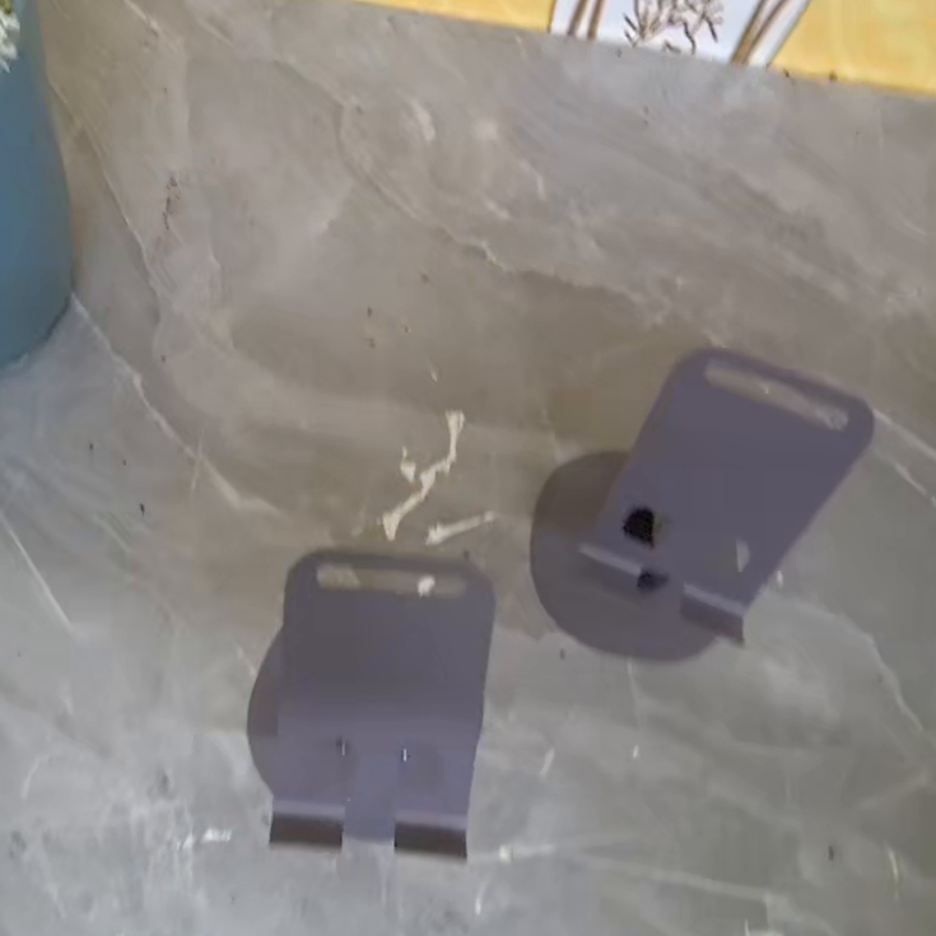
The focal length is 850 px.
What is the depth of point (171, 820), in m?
0.293
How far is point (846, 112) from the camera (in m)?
0.429
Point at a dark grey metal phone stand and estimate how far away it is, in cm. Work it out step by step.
Position in the image: (665, 526)
Edges: (616, 452), (782, 561)
Size in pixels = sqrt((782 - 616)^2 + (561 - 452)^2) = 199 px
Actual size: about 6.3 cm
Depth = focal length * actual size / size in pixels = 850 * 6.3 / 199 = 26.9 cm
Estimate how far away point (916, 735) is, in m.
0.321
